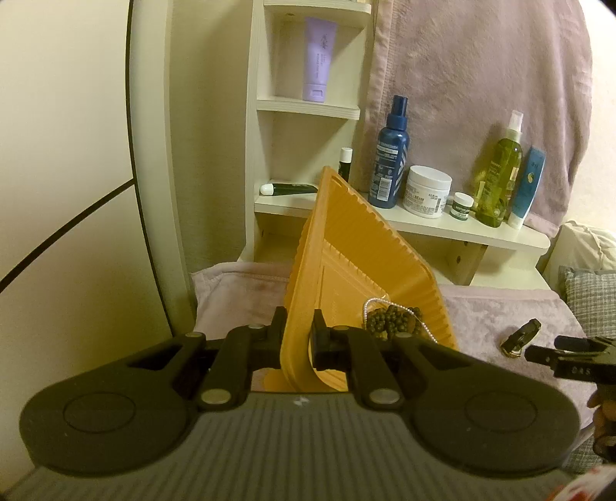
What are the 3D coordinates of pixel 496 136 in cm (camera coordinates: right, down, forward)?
(30.0, -16.7, 33.8)

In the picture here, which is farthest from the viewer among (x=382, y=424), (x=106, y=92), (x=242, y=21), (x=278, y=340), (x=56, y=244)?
(x=242, y=21)

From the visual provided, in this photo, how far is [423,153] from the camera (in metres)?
0.372

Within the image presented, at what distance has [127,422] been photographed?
0.043 meters

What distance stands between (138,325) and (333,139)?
0.473 m

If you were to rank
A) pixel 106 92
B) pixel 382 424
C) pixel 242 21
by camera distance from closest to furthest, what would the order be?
pixel 382 424 < pixel 106 92 < pixel 242 21

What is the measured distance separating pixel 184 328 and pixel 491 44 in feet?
2.658

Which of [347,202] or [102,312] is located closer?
[347,202]

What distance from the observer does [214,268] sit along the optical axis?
38.3 cm

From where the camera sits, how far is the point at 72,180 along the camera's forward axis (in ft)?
0.878

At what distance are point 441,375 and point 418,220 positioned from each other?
331mm

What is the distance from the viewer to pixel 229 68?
1.201ft

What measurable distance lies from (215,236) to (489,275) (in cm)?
52.1

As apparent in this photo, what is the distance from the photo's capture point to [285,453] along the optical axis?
0.041 meters

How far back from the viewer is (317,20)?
26.2 centimetres

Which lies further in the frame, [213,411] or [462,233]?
[462,233]

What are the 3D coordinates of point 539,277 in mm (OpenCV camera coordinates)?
(505, 69, 441)

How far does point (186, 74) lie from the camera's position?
36.8 cm

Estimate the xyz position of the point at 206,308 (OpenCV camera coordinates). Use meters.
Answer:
(-0.120, 0.080, 0.340)

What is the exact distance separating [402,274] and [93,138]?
0.462m

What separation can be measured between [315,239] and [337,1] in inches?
10.45

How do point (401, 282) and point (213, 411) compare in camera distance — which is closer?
point (213, 411)

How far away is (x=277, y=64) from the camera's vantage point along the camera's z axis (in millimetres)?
336
